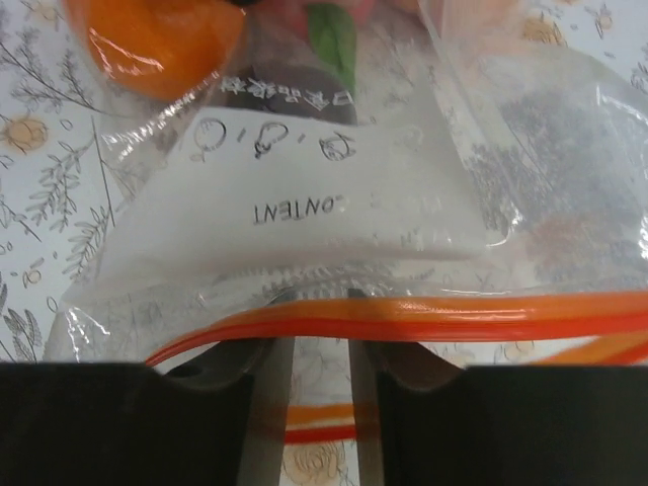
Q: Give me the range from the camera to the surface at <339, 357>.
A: ~19.3cm
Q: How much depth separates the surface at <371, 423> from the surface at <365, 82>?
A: ~13.5cm
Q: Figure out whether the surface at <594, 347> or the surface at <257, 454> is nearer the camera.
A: The surface at <257, 454>
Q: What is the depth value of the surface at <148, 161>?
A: ~20.2cm
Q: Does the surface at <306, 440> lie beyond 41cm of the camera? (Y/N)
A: N
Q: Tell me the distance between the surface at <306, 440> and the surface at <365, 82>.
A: ~18.4cm
